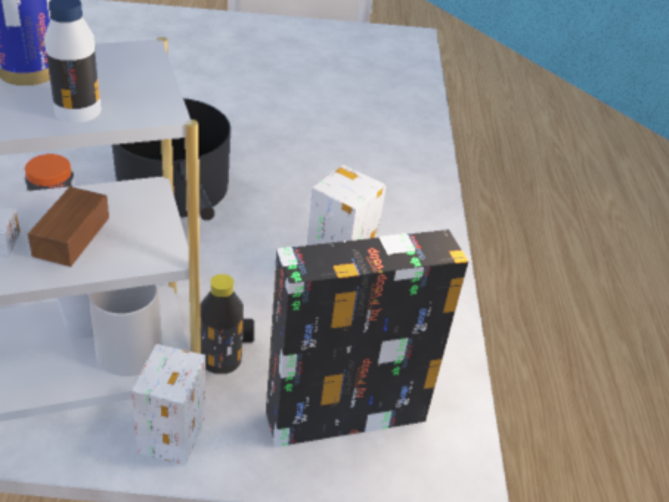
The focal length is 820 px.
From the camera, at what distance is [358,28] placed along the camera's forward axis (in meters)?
1.958

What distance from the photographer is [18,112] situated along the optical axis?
80.5cm

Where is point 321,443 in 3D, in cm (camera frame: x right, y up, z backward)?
(-1.7, -24.3, -103.6)

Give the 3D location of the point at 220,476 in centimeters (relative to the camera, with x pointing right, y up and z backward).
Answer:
(-13.7, -27.1, -98.5)

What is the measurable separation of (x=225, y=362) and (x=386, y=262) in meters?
0.319

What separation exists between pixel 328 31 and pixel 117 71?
1.118m

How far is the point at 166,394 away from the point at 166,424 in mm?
47

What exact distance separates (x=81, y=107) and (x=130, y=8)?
1.253 m

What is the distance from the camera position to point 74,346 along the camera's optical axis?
3.593 ft

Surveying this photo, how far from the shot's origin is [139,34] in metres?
1.839

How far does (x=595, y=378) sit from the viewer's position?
7.702ft

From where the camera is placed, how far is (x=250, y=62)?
5.850ft

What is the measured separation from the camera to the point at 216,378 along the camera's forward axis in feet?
3.604

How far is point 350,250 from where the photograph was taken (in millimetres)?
894
